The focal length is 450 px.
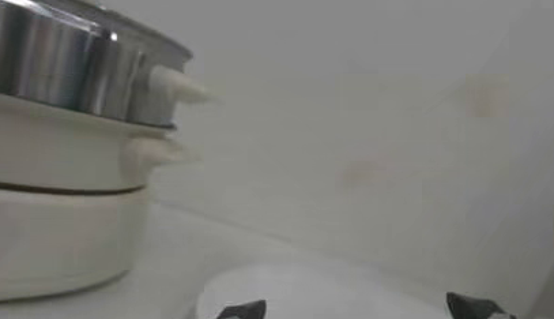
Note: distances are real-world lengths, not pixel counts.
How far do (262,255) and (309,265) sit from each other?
75 mm

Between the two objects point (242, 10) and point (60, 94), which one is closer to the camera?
point (60, 94)

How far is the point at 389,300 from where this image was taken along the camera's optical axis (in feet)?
1.72

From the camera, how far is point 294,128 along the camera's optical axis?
29.06 inches

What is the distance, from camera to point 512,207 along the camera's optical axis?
0.71 meters

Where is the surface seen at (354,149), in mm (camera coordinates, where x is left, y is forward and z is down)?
(-128, 732, -16)

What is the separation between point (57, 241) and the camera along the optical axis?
1.165 feet

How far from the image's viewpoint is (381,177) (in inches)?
28.78

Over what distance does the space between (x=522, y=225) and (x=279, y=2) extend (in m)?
0.54

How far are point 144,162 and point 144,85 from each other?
6.3 centimetres

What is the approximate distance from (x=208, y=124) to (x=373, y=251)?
343 millimetres

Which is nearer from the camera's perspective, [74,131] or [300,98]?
[74,131]

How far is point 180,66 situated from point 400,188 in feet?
1.44

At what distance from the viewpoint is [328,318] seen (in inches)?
17.84

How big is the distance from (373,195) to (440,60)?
24.2 cm

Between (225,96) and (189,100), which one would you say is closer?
(189,100)

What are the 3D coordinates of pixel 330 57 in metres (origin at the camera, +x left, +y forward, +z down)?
(-0.087, 0.726, -0.160)

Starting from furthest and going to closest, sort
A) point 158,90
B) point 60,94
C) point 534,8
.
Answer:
point 534,8 → point 158,90 → point 60,94

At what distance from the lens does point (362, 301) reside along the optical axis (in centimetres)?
51.2

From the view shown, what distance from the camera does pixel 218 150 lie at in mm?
752

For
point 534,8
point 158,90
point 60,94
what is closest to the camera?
point 60,94

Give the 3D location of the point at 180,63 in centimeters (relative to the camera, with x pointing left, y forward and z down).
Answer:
(8.4, 42.5, -8.4)

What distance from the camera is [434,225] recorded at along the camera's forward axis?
0.73 metres
